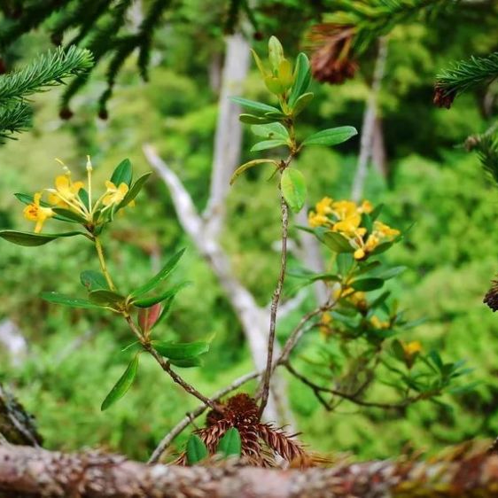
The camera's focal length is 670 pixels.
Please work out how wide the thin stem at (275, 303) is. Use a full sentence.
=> The estimated width of the thin stem at (275, 303) is 3 mm.
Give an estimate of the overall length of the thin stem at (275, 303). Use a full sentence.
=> The longest side of the thin stem at (275, 303) is approximately 166 mm.
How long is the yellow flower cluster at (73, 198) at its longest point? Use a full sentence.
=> The real-world length of the yellow flower cluster at (73, 198) comes to approximately 64 mm.
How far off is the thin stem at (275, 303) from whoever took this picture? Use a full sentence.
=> By my estimate, the thin stem at (275, 303) is 423 mm from the camera.
